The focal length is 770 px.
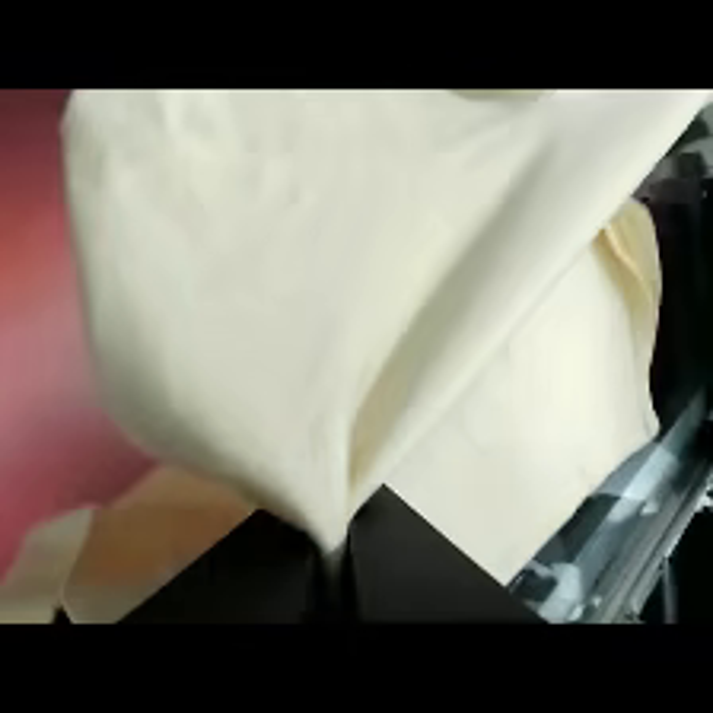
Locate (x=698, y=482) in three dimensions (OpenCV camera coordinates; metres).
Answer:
(0.413, 0.128, 0.861)

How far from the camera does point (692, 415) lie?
0.836 metres

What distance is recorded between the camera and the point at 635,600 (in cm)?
71.3

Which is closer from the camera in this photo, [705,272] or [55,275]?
[55,275]

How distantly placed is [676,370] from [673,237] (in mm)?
144

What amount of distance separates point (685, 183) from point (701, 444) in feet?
0.978

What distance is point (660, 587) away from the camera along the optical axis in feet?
2.489

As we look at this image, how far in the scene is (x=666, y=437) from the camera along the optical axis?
78.0 centimetres

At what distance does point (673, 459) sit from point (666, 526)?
0.230 feet

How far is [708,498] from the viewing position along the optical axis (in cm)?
84.3

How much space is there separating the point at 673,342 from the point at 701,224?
0.420 feet

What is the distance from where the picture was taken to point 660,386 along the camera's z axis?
2.538 feet

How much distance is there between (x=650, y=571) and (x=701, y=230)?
35.4 centimetres

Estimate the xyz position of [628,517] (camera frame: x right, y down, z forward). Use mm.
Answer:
(278, 139, 717)

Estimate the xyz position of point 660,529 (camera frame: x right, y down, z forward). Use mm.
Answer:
(337, 166, 786)

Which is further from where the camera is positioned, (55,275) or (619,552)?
(619,552)

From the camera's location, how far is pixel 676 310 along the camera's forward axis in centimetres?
77.7

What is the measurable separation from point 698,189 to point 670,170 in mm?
69

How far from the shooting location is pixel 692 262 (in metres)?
0.789

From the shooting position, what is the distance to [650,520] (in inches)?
30.29
